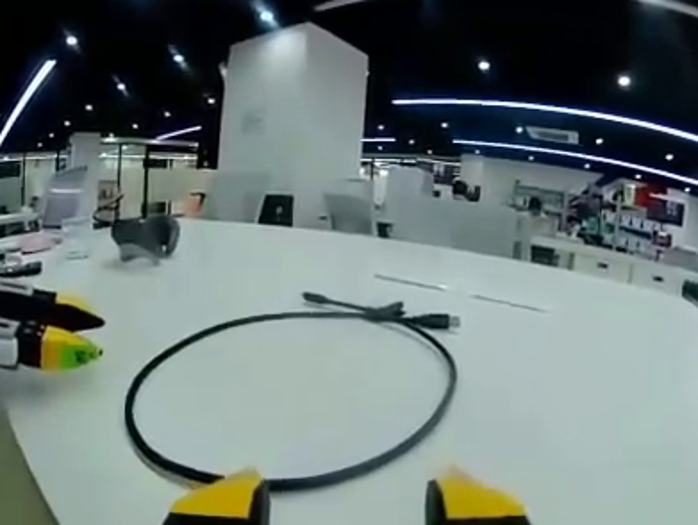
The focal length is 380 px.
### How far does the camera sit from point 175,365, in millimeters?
272 mm from the camera.

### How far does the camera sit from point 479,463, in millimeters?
179 mm from the camera.

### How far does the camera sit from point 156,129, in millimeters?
5660 mm from the camera.

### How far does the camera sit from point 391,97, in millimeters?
5281 mm from the camera.

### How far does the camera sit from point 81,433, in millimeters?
164 mm from the camera.

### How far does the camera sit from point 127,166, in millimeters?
6113 mm from the camera.

